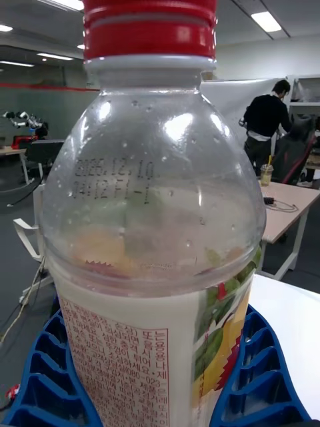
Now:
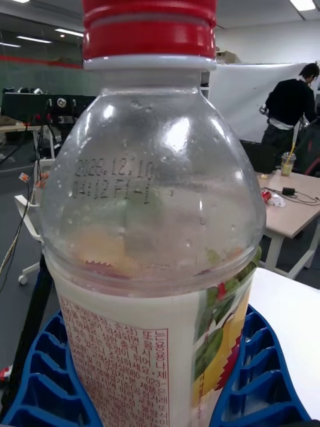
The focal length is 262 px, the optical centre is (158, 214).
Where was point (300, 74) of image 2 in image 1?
[273, 90]
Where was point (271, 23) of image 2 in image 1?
[243, 42]
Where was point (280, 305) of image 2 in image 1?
[263, 300]
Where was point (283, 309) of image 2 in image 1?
[265, 304]
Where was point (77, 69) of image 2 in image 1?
[59, 91]
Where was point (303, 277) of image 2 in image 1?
[288, 278]
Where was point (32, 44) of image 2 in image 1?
[15, 69]
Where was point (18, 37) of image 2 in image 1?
[2, 62]
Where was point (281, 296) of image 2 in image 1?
[264, 293]
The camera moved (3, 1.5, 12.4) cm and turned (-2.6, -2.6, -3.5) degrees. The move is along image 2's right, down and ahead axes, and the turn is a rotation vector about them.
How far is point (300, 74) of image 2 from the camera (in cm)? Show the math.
Match in image 1: (273, 90)
Lens distortion: small
Without the rotation = (273, 90) rotated by (2.6, 2.6, 3.5) degrees = (298, 80)
Parallax in y = 80 - 74 = 6 px, too small to triangulate
Depth ≈ 325.7 cm
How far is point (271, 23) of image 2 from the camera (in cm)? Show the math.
Match in image 1: (243, 42)
Lens distortion: too large to triangulate
Depth ≈ 548.9 cm
